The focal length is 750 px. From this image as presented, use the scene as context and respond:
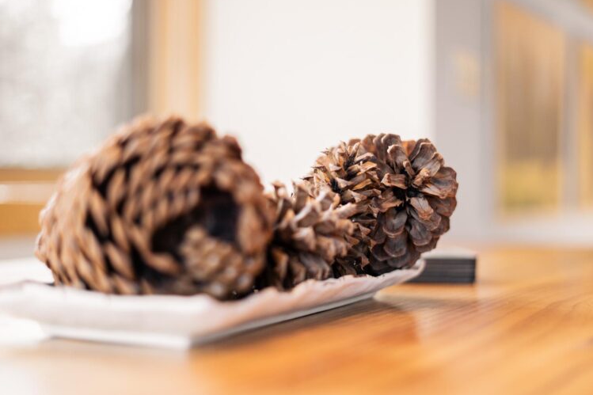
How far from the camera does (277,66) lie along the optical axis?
2567 millimetres

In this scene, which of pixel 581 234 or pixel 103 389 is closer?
pixel 103 389

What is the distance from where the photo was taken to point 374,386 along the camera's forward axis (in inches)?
13.1

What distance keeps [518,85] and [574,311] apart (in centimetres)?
244

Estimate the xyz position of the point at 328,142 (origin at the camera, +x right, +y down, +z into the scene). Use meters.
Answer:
(0.11, -0.18, 2.46)

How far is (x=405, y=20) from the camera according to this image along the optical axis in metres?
2.35

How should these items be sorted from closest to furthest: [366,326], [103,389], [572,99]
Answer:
[103,389]
[366,326]
[572,99]

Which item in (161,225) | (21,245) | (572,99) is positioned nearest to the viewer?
(161,225)

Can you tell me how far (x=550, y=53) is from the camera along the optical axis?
3192 mm

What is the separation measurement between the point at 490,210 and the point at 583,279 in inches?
77.3

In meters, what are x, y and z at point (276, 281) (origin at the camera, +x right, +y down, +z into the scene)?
(-0.01, 0.05, 0.45)

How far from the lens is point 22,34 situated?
2.17 meters

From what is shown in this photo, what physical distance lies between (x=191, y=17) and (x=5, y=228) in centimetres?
106

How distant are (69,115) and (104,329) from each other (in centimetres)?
204

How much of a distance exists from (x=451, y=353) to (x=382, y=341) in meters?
0.05

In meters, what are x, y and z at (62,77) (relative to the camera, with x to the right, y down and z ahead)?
(-0.71, -0.37, 2.31)

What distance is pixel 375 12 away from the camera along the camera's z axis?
2382 mm

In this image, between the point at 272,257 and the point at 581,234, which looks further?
the point at 581,234

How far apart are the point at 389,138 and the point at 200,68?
2209 mm

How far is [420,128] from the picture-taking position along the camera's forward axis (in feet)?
7.70

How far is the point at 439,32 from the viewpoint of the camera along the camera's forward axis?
2.37 metres

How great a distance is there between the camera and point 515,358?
0.39 metres

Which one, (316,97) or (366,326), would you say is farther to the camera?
(316,97)
